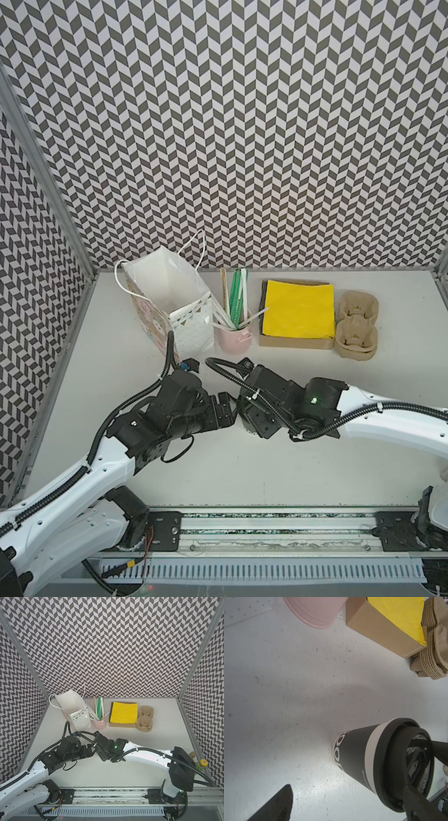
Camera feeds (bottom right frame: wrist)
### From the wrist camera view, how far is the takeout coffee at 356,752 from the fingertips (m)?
Close to 0.051 m.

